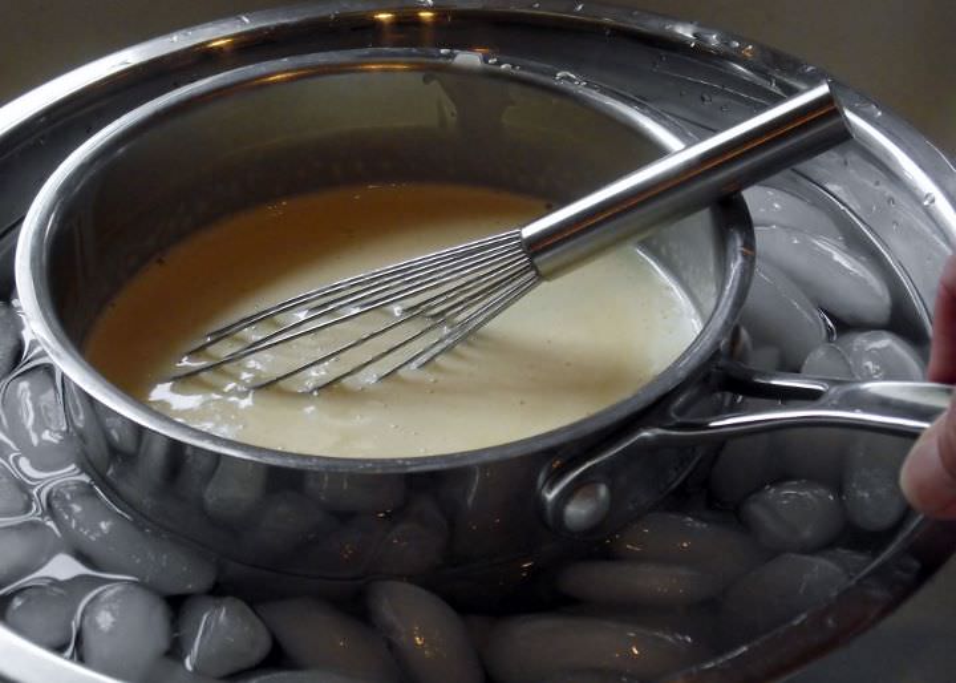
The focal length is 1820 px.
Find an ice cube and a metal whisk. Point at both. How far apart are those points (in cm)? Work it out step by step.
Ice cube: at (126, 544), depth ≈ 44.7 cm
Metal whisk: at (513, 259), depth ≈ 50.1 cm
Difference in the image plane ≈ 12.0 cm
Depth difference = 50.1 - 44.7 = 5.4 cm
Total distance = sqrt(difference in the image plane^2 + depth difference^2) = sqrt(12.0^2 + 5.4^2) = 13.2 cm
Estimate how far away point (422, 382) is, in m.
0.504
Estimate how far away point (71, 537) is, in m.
0.453
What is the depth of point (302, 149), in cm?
58.0
